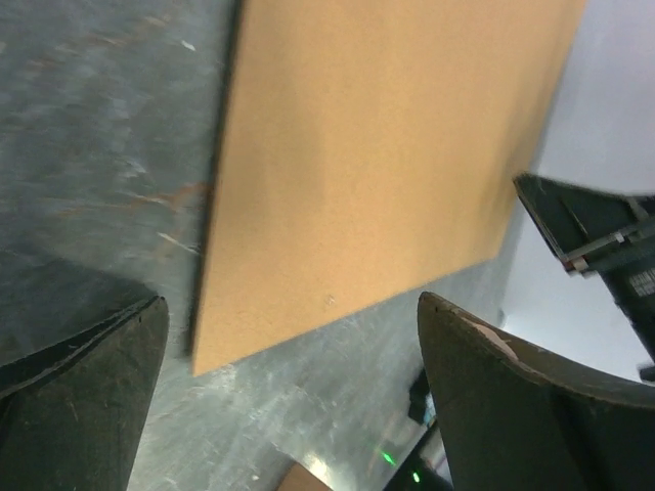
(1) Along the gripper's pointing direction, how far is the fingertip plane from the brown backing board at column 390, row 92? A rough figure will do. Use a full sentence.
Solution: Along the tool axis, the brown backing board at column 390, row 92 sits beyond the tool tip by 0.11 meters.
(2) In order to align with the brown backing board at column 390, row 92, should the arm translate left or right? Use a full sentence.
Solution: To bring the tool in line with the brown backing board at column 390, row 92, nudge it right.
